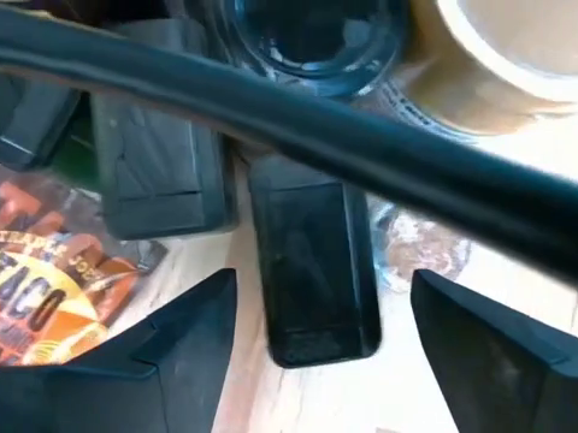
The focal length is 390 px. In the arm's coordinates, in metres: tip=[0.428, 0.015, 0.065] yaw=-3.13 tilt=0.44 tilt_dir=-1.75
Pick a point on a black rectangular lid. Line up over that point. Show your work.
Black rectangular lid: at (312, 271)
Going straight down, the gripper lands at: (327, 284)
Gap right in the image: about -0.006 m
Gap up in the image: about 0.004 m
Image right, in the arm's axes = (cos(yaw), sin(yaw)) = (cos(-3.13), sin(-3.13)) = (-1.000, -0.012)
Image up, in the arm's axes = (-sin(yaw), cos(yaw)) = (0.012, -1.000)
Move = gap right * image right + gap up * image up = -0.006 * (-1.000, -0.012) + 0.004 * (0.012, -1.000) = (0.006, -0.004) m
New position = tip + move = (0.428, 0.015) + (0.006, -0.004) = (0.434, 0.011) m
Length of the move = sqrt(0.006^2 + (-0.004)^2) = 0.007 m
Already lined up (within 0.02 m)? 0.007 < 0.02, so yes
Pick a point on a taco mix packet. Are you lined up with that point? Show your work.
Taco mix packet: at (12, 289)
Going straight down, the gripper lands at: (327, 284)
Gap right in the image: about -0.122 m
Gap up in the image: about -0.008 m
Image right, in the arm's axes = (cos(yaw), sin(yaw)) = (cos(-3.13), sin(-3.13)) = (-1.000, -0.012)
Image up, in the arm's axes = (-sin(yaw), cos(yaw)) = (0.012, -1.000)
Move = gap right * image right + gap up * image up = -0.122 * (-1.000, -0.012) + (-0.008) * (0.012, -1.000) = (0.122, 0.009) m
New position = tip + move = (0.428, 0.015) + (0.122, 0.009) = (0.550, 0.024) m
Length of the move = sqrt(0.122^2 + 0.009^2) = 0.122 m
Lined up (within 0.02 m)? 0.122 >= 0.02, so no
